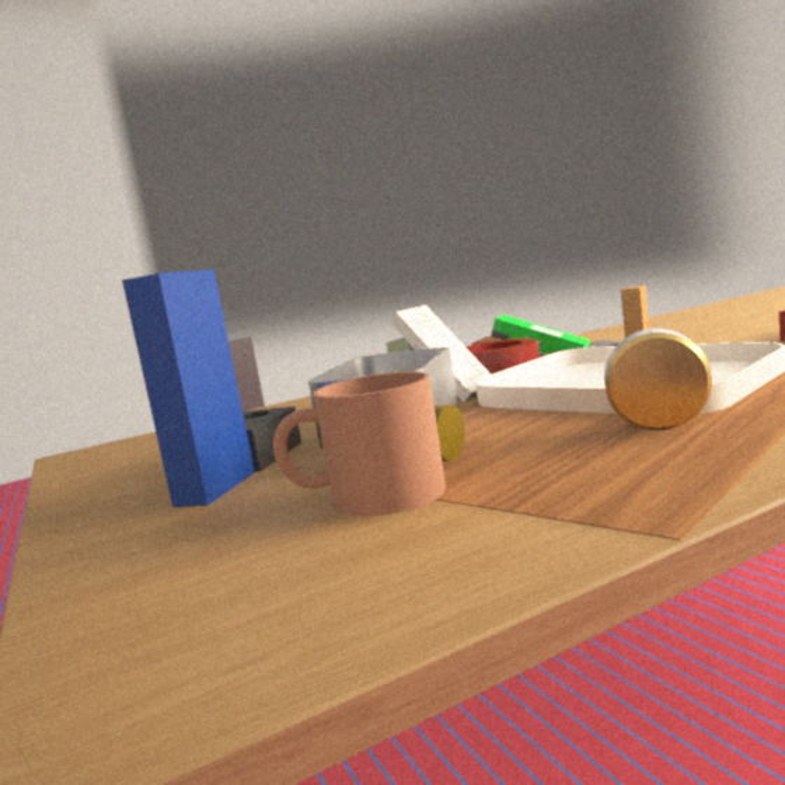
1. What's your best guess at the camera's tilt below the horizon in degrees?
Approx. 10 deg.
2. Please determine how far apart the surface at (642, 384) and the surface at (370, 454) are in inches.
Approx. 10 inches.
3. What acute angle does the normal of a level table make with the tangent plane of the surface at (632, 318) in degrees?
Approx. 0 deg.
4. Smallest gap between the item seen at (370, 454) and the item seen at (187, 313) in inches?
Approx. 4 inches.
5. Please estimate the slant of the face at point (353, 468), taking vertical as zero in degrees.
Approx. 0 deg.
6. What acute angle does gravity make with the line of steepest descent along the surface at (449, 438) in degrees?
Approx. 0 deg.
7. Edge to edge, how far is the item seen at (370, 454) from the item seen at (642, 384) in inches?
Approx. 6 inches.
